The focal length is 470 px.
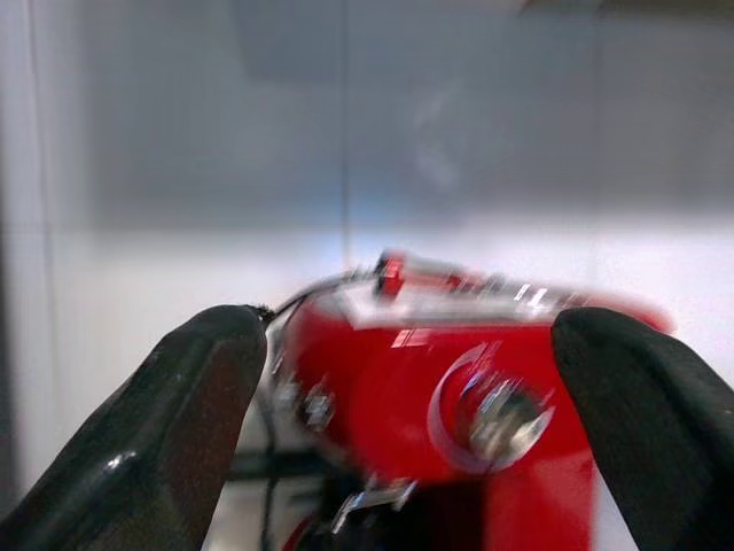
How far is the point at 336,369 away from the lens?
275 mm

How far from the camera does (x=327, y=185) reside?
0.47 meters

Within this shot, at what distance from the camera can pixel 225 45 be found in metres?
0.44

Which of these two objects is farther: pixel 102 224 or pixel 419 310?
pixel 102 224

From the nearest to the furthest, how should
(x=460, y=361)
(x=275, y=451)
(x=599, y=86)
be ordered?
(x=460, y=361), (x=275, y=451), (x=599, y=86)

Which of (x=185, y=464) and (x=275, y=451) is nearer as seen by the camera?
(x=185, y=464)

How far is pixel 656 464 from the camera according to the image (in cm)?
6.9

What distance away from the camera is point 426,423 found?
265 millimetres

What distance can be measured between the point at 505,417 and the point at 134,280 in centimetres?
36.5

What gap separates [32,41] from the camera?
1.355 feet

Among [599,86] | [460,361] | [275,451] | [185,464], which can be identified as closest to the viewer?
[185,464]

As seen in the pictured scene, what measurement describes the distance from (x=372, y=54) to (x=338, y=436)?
0.37 meters

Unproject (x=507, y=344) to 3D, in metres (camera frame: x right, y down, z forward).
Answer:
(0.079, 0.041, 0.270)

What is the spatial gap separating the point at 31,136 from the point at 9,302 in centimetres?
15.2

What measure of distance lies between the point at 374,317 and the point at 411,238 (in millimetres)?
221

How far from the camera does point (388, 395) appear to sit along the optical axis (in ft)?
0.86

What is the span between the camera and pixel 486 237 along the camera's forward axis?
50.9 cm

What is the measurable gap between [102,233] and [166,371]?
43.7 cm

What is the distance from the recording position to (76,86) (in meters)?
0.42

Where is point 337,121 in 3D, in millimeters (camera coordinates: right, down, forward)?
(-33, -154, 469)

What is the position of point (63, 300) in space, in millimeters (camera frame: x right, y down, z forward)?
(-291, 25, 439)

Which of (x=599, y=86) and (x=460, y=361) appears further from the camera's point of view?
(x=599, y=86)

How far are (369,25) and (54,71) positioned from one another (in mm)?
295
